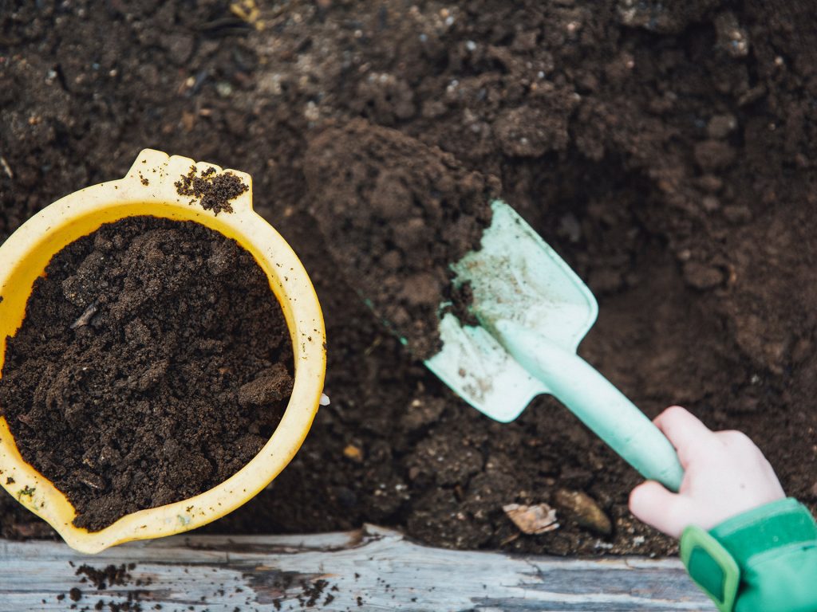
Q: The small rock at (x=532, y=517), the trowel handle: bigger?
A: the trowel handle
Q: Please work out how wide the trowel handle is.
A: 0.02 m
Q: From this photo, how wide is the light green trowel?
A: 0.07 m
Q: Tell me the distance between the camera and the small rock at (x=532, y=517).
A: 0.40 m
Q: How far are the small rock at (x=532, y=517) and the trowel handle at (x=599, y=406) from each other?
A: 0.06 m
